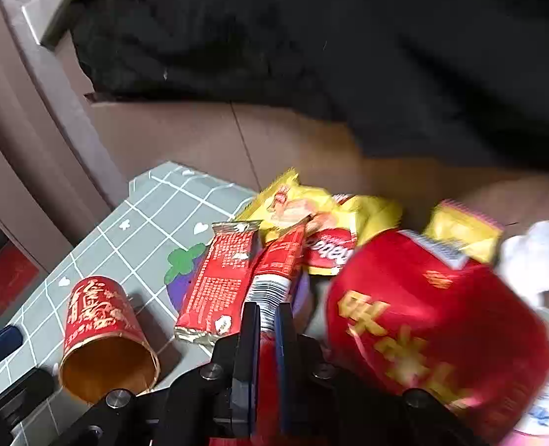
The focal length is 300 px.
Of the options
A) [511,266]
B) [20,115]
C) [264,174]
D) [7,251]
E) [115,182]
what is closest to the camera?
[511,266]

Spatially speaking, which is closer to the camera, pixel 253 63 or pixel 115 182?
pixel 253 63

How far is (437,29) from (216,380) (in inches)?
5.88

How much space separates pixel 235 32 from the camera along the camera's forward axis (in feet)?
0.499

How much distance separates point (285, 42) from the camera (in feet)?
0.457

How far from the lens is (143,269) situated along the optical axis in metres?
0.261

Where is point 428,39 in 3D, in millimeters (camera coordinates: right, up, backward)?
(64, 76, -96)

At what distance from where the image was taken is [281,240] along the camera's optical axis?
0.181m

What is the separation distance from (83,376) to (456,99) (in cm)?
27.0

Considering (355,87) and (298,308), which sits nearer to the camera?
(355,87)

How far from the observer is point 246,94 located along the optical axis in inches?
7.82

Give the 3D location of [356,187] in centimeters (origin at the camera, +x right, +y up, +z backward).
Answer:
(5.8, 2.5, -20.9)

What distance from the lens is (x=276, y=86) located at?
0.554 ft

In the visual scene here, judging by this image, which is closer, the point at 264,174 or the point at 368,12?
the point at 368,12

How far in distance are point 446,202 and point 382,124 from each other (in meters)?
0.086

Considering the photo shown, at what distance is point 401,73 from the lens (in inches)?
4.01

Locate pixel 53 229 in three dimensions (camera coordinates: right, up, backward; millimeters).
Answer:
(-525, -11, -584)

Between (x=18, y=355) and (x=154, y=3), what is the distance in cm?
36.4

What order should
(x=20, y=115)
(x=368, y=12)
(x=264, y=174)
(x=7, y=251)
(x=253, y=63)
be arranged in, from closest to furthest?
(x=368, y=12) → (x=253, y=63) → (x=264, y=174) → (x=20, y=115) → (x=7, y=251)

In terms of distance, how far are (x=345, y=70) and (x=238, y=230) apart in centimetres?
13.2

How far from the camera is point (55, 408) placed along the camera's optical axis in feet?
0.556

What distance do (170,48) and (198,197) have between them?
0.509 feet

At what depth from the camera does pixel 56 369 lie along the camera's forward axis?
0.654 ft
